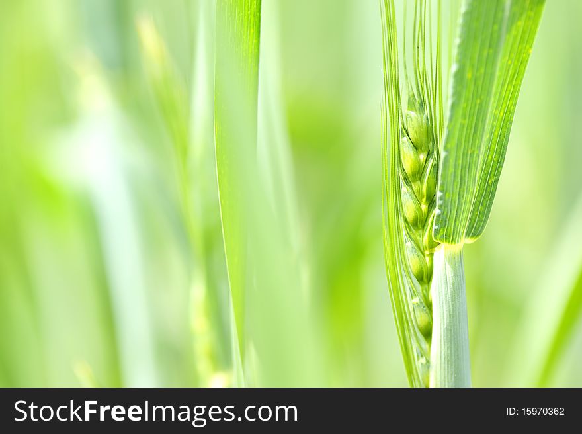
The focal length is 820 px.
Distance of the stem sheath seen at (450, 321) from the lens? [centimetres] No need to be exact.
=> 15 cm
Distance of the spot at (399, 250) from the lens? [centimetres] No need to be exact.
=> 16 cm
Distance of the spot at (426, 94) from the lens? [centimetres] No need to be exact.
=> 16 cm
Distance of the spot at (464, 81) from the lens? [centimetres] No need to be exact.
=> 14 cm
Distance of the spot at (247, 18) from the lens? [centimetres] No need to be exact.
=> 15 cm
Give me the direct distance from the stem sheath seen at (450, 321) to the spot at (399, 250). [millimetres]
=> 17 mm
